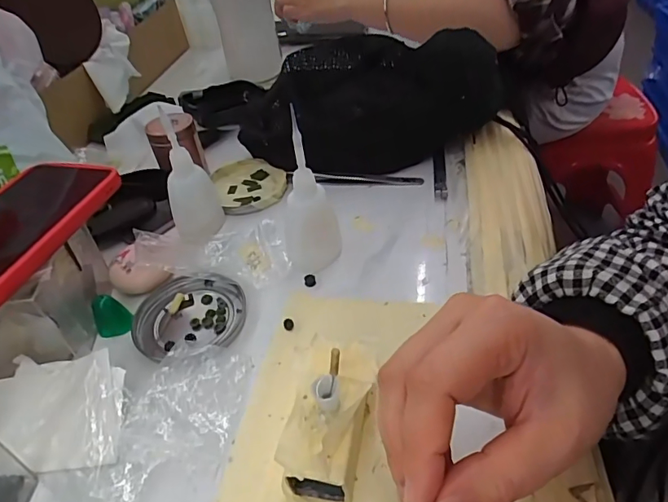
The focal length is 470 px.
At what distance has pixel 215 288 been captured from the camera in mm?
363

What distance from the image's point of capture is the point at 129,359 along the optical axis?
317 mm

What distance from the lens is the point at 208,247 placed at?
1.284ft

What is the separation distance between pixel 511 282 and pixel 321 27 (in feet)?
1.717

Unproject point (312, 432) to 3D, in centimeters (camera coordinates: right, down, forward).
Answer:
(-1.1, 9.1, 23.8)

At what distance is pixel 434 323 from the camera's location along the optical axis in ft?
0.641

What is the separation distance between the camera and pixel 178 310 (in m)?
0.351

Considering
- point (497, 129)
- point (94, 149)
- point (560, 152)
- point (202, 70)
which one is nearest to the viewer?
point (497, 129)

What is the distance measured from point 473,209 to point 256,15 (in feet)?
1.419

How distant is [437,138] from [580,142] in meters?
0.781

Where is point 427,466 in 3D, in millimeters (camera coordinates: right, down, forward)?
(31, 73, 159)

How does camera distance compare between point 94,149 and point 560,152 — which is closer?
point 94,149

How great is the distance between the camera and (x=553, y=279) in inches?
10.34

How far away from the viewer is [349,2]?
67.3 cm

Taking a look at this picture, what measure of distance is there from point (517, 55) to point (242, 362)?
1.725 feet

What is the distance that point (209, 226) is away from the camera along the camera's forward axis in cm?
41.0

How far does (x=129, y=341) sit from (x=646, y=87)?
2.066m

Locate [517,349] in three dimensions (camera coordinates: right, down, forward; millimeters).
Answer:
(69, 37, 177)

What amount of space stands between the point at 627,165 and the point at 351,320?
1.051 m

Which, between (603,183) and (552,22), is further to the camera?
(603,183)

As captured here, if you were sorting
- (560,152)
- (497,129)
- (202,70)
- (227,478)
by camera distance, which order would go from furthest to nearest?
(560,152), (202,70), (497,129), (227,478)

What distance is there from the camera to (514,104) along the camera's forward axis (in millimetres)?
510

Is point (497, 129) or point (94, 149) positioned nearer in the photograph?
point (497, 129)
